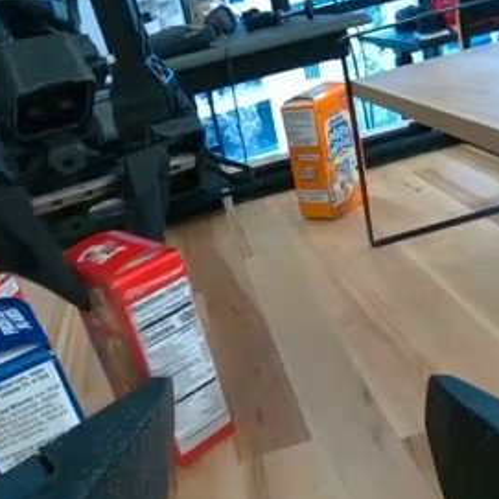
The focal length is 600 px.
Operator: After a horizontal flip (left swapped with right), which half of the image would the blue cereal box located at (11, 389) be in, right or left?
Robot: right
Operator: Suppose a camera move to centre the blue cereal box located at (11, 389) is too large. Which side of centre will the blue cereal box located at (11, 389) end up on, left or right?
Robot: right
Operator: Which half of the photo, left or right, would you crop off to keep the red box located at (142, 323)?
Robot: right
